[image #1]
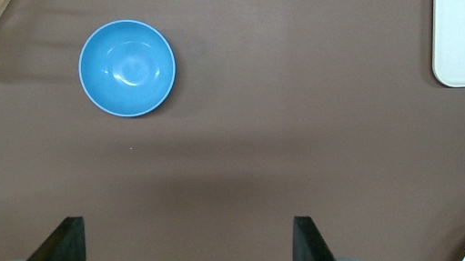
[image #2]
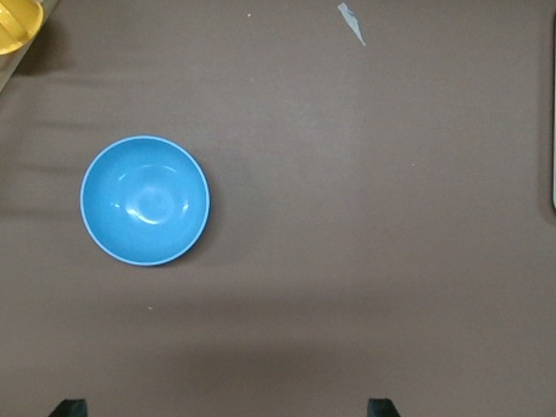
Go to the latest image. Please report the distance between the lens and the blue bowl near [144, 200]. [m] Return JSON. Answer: {"result_m": 0.532}
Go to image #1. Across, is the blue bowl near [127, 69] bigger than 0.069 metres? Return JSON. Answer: {"result": true}
